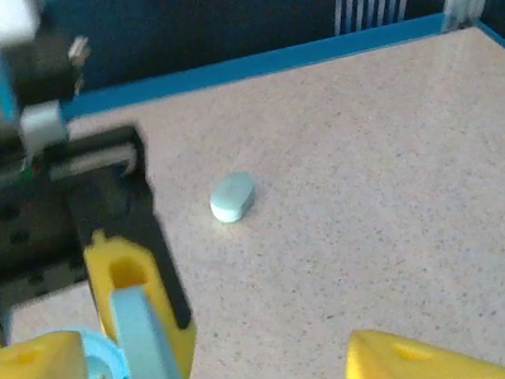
fingers to the pale oval pebble how far
Answer: The Euclidean distance from the gripper fingertips to the pale oval pebble is 443 millimeters.
